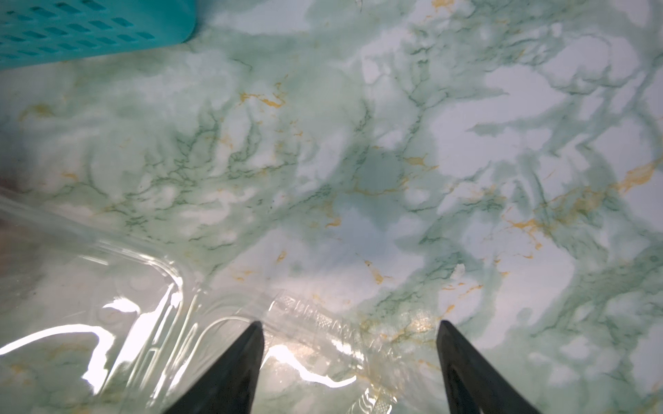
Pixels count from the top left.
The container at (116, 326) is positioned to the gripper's left.
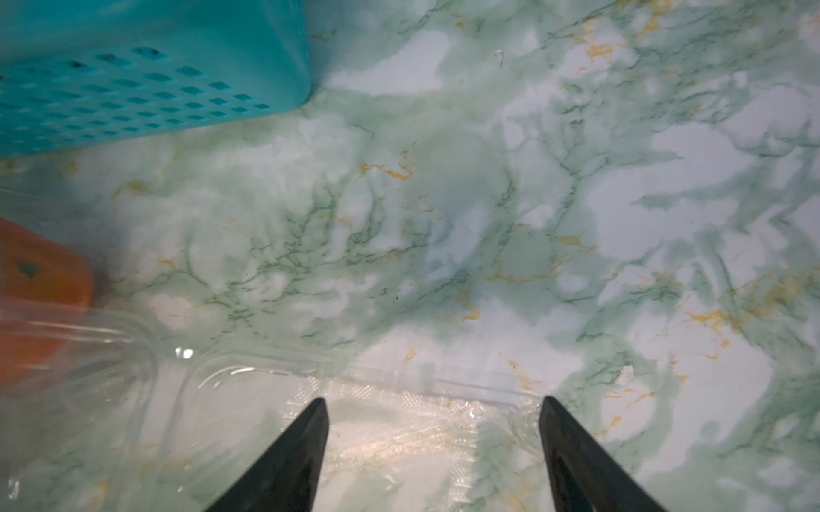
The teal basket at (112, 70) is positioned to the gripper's left.
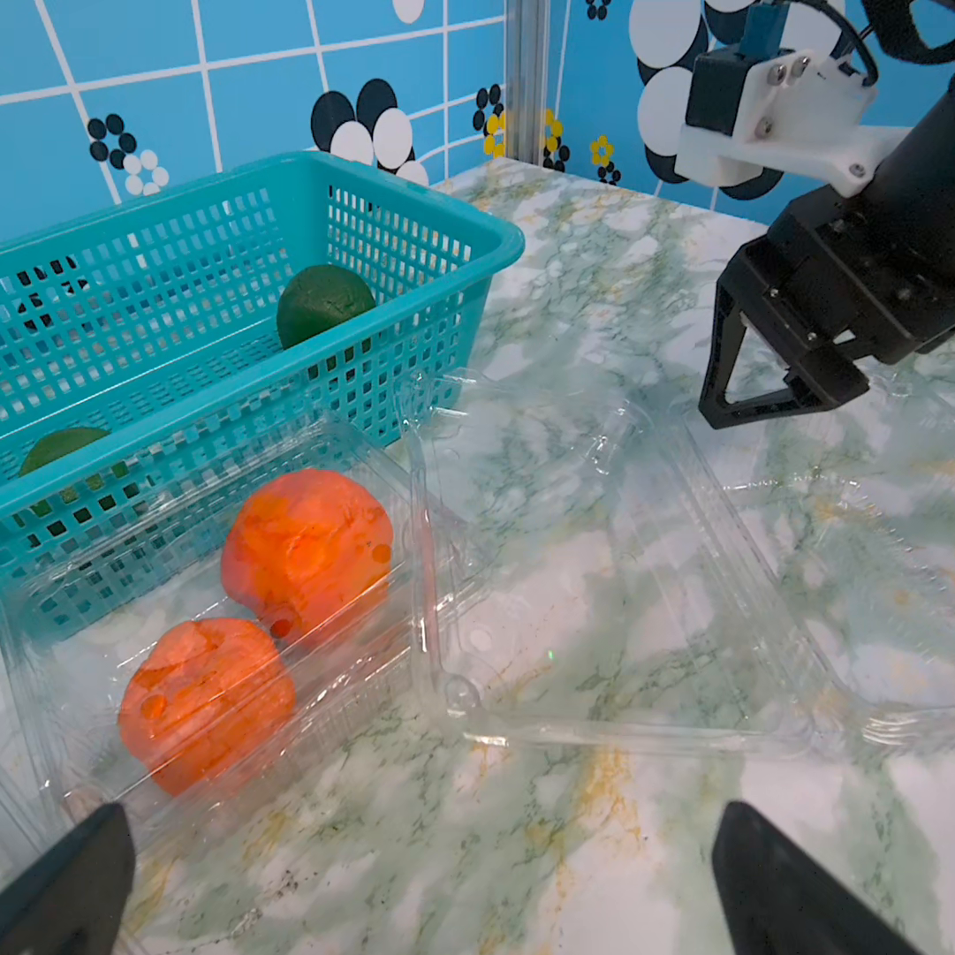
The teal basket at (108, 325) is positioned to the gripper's left.
